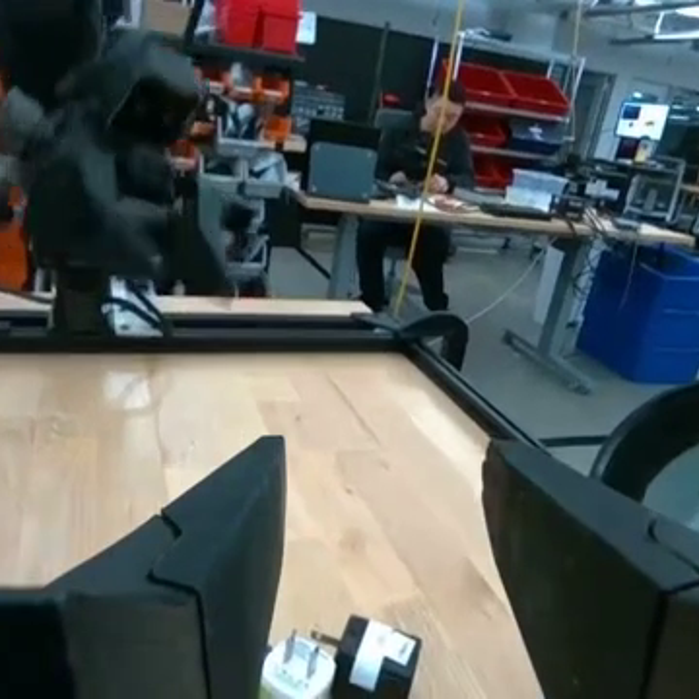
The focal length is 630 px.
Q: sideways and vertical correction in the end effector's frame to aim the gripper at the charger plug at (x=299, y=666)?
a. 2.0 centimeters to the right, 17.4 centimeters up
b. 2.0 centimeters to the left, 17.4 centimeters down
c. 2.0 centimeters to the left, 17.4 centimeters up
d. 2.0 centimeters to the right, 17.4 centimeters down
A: b.
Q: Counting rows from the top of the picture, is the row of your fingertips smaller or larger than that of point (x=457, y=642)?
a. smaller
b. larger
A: a.
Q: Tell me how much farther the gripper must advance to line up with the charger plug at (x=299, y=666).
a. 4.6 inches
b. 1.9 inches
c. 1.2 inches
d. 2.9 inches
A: a.
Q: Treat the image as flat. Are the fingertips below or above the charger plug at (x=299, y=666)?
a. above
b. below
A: a.
